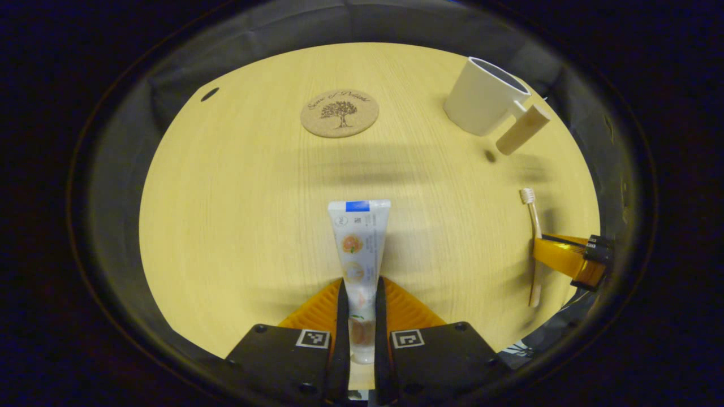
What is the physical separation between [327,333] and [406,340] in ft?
0.127

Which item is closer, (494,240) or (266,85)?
(494,240)

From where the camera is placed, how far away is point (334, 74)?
0.218 metres

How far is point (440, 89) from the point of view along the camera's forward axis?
21.2cm

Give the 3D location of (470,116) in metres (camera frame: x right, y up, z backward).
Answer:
(0.132, 0.128, -0.165)

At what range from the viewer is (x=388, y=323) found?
8.4cm

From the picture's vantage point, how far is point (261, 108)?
0.197m

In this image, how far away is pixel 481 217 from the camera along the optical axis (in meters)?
0.164

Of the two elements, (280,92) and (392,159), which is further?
(280,92)

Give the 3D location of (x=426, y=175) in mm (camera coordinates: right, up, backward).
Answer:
(64, 38, -173)

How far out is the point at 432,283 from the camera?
149 mm

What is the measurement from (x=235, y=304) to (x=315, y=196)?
0.168 m

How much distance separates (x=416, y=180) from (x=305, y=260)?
136 millimetres

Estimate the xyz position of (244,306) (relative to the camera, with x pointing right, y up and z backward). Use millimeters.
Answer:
(-128, -120, -136)

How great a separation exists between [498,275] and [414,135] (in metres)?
0.206

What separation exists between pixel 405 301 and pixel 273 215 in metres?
0.144

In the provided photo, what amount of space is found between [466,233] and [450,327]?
0.120 metres

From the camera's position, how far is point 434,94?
0.207 metres

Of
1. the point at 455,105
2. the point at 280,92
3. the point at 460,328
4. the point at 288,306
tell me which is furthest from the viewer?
the point at 280,92

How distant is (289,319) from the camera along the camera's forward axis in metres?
0.085

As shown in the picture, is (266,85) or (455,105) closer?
(455,105)

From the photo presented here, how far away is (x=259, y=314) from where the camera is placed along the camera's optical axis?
5.33 inches

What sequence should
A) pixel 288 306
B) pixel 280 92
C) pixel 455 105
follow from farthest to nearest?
pixel 280 92 → pixel 455 105 → pixel 288 306
